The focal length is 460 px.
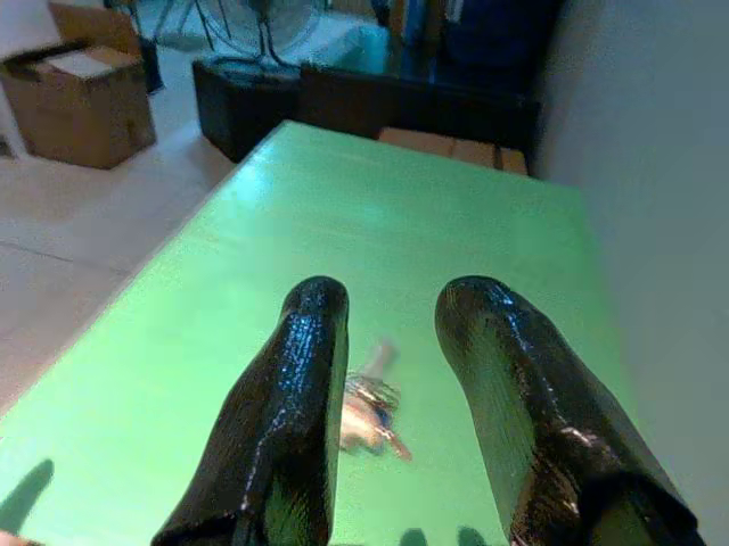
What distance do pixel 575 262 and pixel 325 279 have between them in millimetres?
482

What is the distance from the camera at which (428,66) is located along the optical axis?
102.4 cm

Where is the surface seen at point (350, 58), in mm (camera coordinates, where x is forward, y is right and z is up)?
(1008, -32, 467)

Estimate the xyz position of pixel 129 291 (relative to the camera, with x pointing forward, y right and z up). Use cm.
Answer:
(40.9, -21.0, -1.9)

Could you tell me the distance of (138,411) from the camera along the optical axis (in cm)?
32.5

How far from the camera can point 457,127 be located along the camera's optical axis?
95.4cm

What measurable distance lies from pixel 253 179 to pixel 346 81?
18.78 inches

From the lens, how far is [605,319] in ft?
1.451

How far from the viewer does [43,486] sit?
28.1 centimetres

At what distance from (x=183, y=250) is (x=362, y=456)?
0.894 feet

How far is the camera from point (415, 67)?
1001mm

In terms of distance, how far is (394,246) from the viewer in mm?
497

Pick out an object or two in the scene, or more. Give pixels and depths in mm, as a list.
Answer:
- keys [370,408]: 330 mm

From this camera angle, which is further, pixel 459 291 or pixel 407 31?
pixel 407 31

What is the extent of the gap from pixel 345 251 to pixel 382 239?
0.047 m

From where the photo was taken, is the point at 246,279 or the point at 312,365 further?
the point at 246,279

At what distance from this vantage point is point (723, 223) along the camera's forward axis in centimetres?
33.0

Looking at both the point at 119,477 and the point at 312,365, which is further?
the point at 119,477
